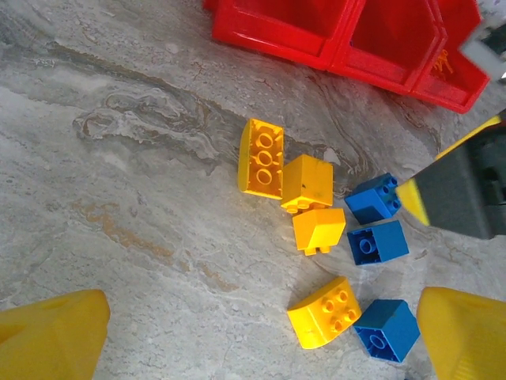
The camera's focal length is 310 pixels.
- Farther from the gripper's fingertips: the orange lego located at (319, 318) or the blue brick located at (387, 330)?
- the blue brick
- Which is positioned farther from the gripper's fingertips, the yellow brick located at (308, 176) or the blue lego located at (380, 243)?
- the blue lego
